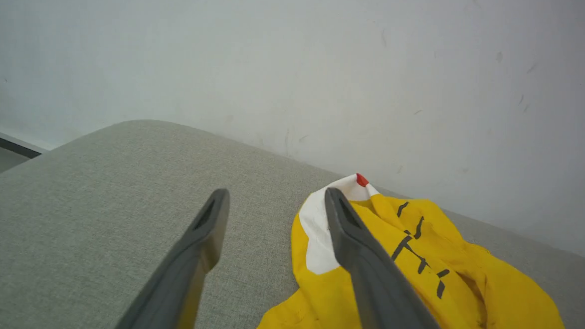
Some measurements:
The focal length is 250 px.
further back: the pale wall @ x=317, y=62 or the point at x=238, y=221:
The pale wall @ x=317, y=62
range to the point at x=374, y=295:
0.062 meters
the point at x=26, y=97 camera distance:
0.662 meters
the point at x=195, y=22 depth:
0.486 meters
